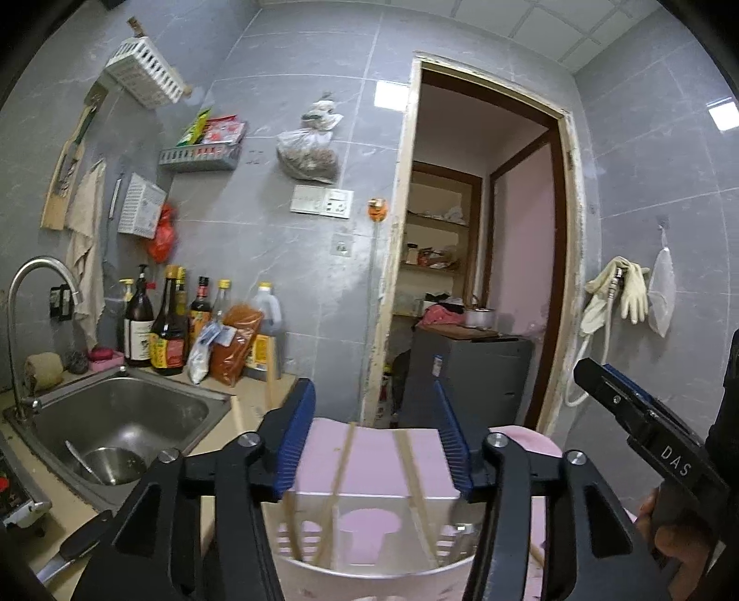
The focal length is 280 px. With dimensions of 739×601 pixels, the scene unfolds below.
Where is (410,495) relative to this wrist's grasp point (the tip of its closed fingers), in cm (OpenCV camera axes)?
(2.9, 9.9, 4.3)

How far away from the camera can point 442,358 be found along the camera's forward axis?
4.140 ft

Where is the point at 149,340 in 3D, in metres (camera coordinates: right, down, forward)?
(-0.552, 0.072, 0.545)

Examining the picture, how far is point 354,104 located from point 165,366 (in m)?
0.945

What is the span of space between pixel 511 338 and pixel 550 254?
483 millimetres

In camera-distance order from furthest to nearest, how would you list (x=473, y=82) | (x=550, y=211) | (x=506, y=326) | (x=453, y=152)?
(x=453, y=152), (x=506, y=326), (x=550, y=211), (x=473, y=82)

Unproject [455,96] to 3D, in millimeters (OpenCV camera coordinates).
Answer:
(545, -1391, 1387)

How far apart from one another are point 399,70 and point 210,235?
0.874 m

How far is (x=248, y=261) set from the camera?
755 mm

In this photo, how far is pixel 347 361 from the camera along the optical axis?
803 millimetres

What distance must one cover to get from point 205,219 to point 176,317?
0.335 meters

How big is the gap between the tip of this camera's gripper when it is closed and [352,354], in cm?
68.1

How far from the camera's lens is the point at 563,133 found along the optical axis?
2.805 feet

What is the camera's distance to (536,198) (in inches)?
53.23

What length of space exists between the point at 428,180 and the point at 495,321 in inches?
48.16

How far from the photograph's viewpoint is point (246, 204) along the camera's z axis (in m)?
0.742

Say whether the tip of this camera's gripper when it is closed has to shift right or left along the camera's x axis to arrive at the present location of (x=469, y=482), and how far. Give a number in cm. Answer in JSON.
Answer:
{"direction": "right", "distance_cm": 2.8}

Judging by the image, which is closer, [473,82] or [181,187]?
[181,187]

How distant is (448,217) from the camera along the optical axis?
6.859ft

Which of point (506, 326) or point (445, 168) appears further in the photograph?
point (445, 168)

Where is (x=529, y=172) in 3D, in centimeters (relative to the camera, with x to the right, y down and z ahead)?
(98.3, -86.8, 140.9)

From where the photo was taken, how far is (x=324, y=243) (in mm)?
772

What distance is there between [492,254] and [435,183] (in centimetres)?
75.5

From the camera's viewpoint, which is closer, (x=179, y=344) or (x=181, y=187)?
(x=179, y=344)

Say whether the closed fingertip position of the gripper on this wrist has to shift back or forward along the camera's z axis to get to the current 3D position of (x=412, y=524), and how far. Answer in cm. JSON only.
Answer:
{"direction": "forward", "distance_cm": 3.7}

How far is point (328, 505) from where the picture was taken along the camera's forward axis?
161 millimetres

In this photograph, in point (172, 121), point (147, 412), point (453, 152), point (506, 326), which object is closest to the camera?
point (147, 412)
